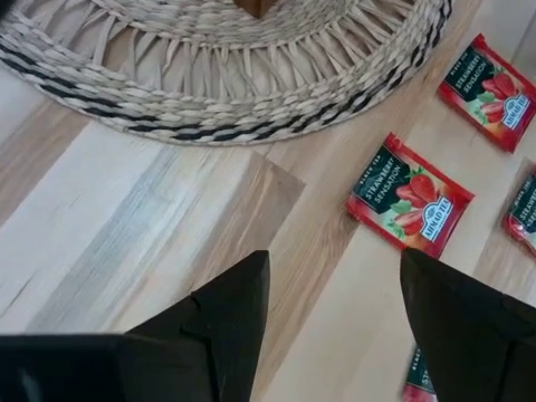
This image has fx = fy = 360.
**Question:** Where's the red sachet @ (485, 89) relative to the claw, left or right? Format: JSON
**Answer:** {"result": "right"}

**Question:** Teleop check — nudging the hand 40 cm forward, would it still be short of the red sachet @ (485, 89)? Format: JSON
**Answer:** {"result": false}

